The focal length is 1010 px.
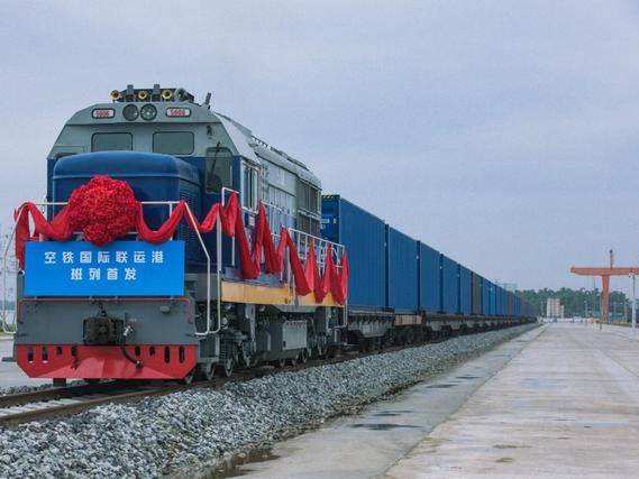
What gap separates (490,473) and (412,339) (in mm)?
27928

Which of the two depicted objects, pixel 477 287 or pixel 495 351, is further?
pixel 477 287

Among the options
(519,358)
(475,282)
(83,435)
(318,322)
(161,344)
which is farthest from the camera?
(475,282)

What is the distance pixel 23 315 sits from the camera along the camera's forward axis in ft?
42.7

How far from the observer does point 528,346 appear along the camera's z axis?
4071 centimetres

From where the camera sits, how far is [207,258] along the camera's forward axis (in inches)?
509

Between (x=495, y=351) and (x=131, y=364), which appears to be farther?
(x=495, y=351)

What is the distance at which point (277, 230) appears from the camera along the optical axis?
17023 mm

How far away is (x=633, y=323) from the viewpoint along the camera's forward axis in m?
66.5

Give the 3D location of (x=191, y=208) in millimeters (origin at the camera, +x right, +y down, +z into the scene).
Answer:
(-1782, -438, 14023)

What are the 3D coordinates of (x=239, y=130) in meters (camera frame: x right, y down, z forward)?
(-1.25, -1.71, 15.79)

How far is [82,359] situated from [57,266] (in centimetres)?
124

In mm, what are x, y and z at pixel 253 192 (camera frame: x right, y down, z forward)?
(-992, -706, 15097)

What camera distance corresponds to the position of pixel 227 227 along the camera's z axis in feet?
43.6

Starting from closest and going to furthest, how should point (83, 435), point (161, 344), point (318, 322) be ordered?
point (83, 435), point (161, 344), point (318, 322)

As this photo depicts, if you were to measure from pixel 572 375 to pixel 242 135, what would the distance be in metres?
10.8

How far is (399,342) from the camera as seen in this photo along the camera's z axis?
34.3 metres

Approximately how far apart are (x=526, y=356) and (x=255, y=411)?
789 inches

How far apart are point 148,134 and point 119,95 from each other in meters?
0.79

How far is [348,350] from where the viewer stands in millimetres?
28811

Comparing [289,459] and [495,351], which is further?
[495,351]

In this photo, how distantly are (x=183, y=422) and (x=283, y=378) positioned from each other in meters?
5.13

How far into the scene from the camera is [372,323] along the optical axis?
27319 mm
